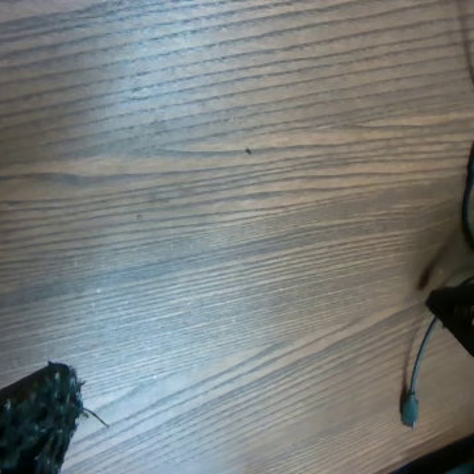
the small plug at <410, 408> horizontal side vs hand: Right.
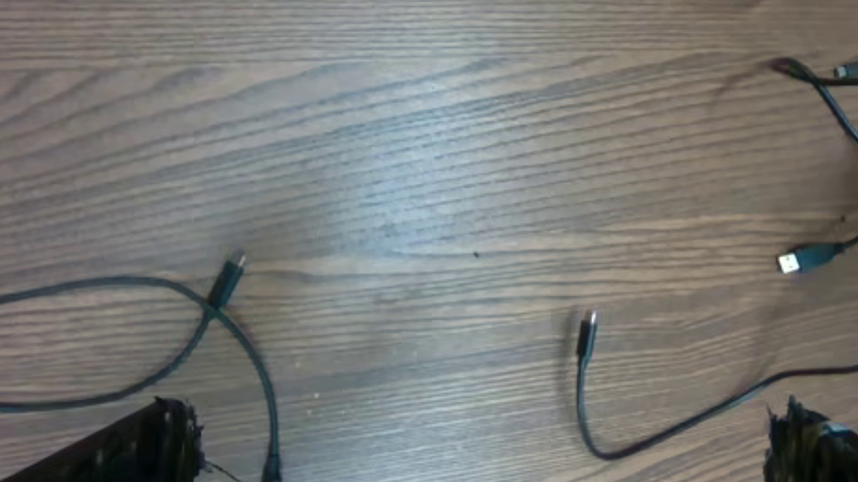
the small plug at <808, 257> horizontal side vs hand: Right.
